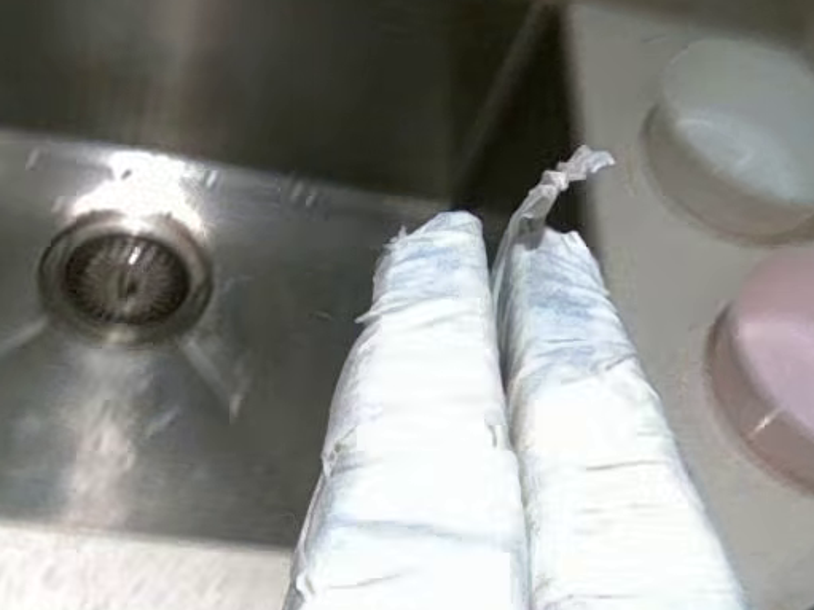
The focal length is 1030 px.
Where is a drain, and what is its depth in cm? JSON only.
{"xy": [123, 276], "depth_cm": 71.0}
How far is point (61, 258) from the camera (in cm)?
70.8
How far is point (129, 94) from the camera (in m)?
0.708
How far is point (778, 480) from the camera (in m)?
0.481
